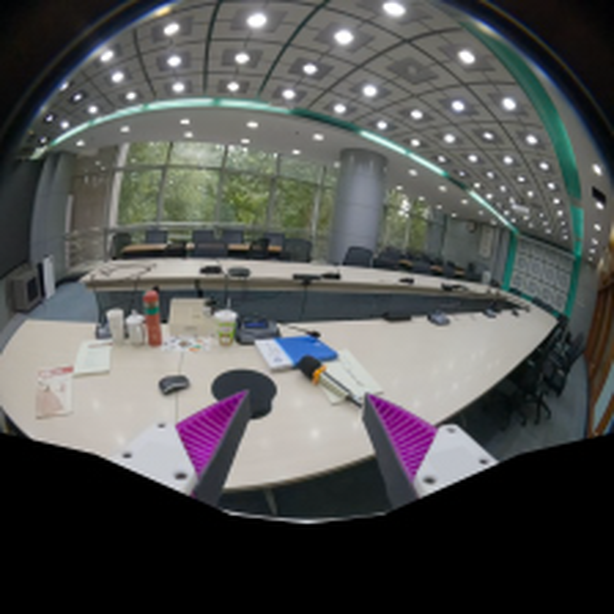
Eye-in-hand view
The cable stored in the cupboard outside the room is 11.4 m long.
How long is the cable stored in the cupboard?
11.4 m
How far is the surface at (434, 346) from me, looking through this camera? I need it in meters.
1.22 m
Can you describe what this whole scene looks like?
A gripper with purple ridged pads reaches toward a pale table scattered with papers, cups, a red bottle and a computer mouse. Behind it is a large room with more long tables and chairs, a round grey column and tall windows looking out on green trees. Many bright lights dot the ceiling.
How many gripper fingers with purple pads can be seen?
Two
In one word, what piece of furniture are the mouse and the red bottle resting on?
Table
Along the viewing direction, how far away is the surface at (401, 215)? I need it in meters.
7.03 m
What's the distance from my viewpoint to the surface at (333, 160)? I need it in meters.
4.91 m
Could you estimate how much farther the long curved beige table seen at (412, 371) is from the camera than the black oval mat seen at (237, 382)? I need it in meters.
0.21 m
